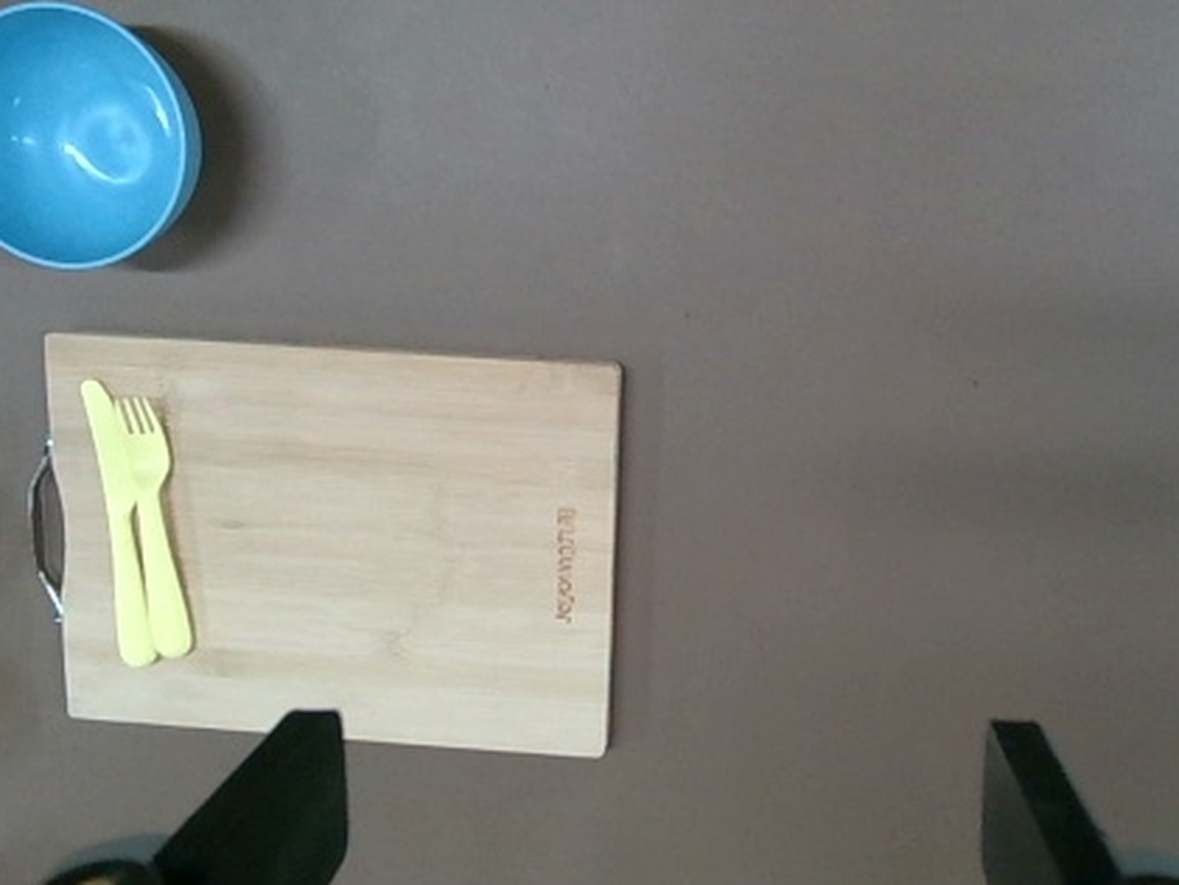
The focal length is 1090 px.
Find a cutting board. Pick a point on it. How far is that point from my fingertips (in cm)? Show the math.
Where the fingertips would meet: pixel (665, 781), depth ≈ 16.4 cm
Cutting board: pixel (393, 519), depth ≈ 63.0 cm
Forward = object depth − fingertip depth = 63.0 − 16.4 = 46.6 cm
Right of the fingertips ≈ -18.7 cm
Down from the fingertips ≈ 2.4 cm
Straight-line distance = √(forward² + right² + down²) = √(46.6² + (-18.7)² + 2.4²) = 50.3 cm
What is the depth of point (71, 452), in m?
0.630
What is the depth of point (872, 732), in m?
0.656
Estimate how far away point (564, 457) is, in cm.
62.0
